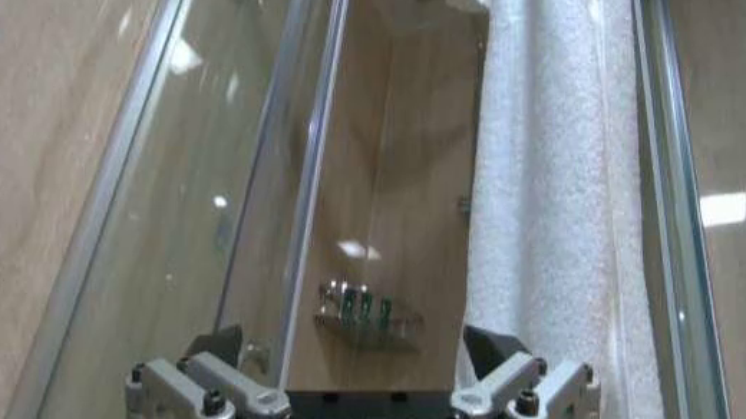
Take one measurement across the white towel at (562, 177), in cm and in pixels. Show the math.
Real size ≈ 15.9 cm
Opposite edges: (475, 185), (638, 171)
Apparent size = sqrt((638 - 475)^2 + (185 - 171)^2) = 164 px
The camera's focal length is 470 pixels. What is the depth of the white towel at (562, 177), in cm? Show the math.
Depth = focal length * real size / apparent size = 470 * 15.9 / 164 = 45.6 cm
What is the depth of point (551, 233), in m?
0.36
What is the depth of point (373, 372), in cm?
139.2
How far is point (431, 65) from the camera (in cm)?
165.8
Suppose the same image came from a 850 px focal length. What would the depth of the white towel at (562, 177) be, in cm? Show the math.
Depth = focal length * real size / apparent size = 850 * 15.9 / 164 = 82.4 cm
